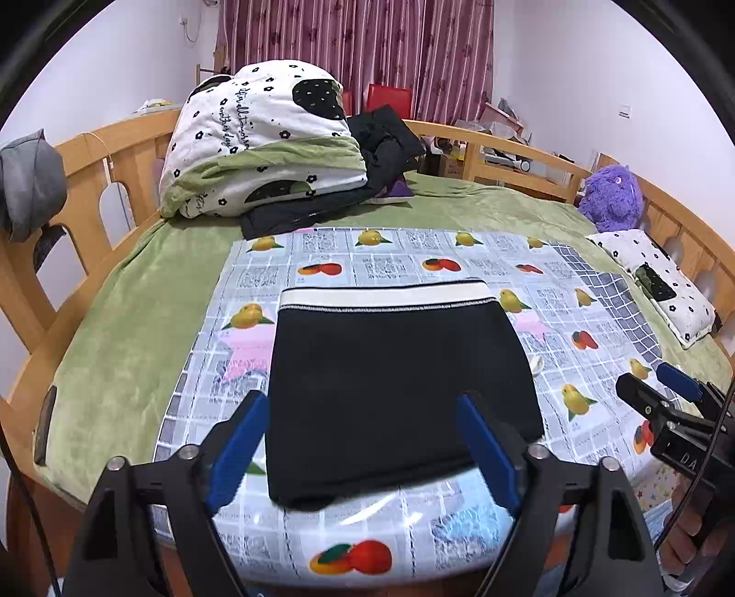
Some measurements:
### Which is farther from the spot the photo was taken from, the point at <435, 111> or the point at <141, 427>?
point at <435, 111>

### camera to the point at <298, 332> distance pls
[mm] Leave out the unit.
363

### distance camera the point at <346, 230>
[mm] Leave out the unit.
679

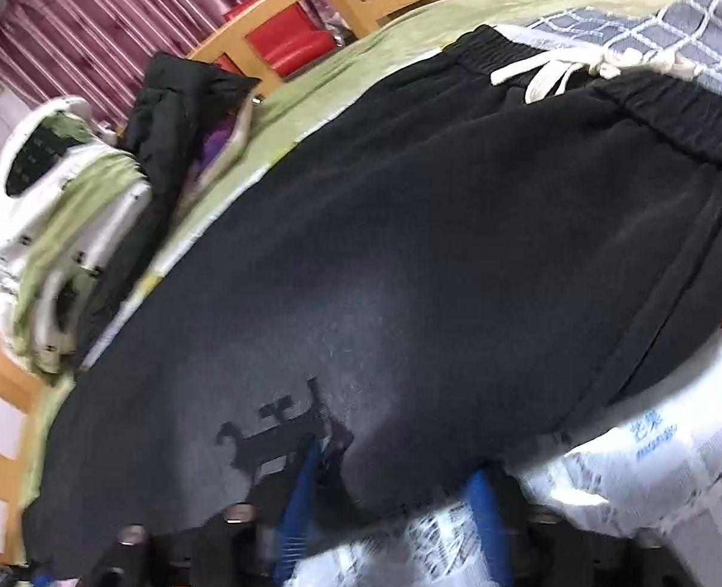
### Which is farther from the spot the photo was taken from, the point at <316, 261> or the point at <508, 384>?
point at <316, 261>

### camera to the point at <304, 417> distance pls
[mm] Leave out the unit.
140

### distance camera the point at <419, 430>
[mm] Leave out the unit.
109

